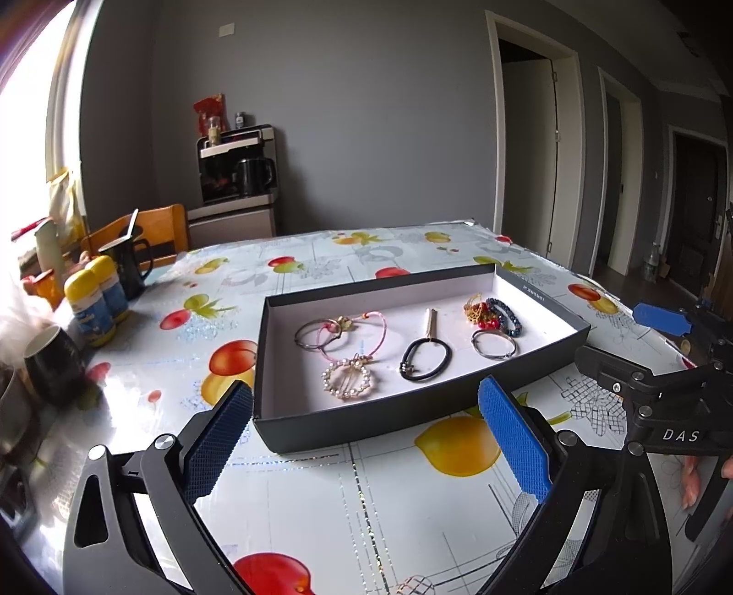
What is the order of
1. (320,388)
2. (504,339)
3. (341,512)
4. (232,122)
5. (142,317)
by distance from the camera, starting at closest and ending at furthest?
(341,512) < (320,388) < (504,339) < (142,317) < (232,122)

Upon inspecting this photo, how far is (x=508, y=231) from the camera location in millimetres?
2104

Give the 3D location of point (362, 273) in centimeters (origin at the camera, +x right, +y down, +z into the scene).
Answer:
(-0.7, -4.5, 43.8)

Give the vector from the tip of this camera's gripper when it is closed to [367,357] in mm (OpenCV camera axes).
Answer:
(1, 14, 119)

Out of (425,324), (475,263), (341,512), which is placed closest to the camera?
(341,512)

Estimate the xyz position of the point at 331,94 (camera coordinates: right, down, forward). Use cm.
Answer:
(-17.8, -105.0, 113.5)

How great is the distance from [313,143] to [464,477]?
1468mm

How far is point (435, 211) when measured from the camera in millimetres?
1536

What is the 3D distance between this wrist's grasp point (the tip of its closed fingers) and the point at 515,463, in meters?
0.078

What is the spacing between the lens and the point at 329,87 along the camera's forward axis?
1.111 metres

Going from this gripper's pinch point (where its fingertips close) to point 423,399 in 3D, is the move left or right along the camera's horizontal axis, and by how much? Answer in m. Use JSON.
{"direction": "right", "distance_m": 0.037}

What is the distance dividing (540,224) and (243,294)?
2.531m

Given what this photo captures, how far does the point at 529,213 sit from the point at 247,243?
2295 mm

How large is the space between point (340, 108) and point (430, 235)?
40.95 inches

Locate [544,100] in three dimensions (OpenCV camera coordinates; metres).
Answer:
(1.494, -1.709, 1.558)

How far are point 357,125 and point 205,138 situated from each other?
0.778 metres

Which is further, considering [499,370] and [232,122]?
[232,122]

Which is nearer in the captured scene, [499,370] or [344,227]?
[499,370]

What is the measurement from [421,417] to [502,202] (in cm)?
175.5

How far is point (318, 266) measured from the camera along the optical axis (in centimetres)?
47.8

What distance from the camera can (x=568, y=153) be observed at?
5.242 feet

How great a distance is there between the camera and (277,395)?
21.9 centimetres

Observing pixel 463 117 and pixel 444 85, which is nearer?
pixel 444 85

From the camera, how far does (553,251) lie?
2074mm

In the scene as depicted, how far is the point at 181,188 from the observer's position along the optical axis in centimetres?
117.7

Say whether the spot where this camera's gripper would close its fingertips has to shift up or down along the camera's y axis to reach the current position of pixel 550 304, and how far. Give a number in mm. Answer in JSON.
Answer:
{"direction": "up", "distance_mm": 34}

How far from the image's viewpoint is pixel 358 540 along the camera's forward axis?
116 mm
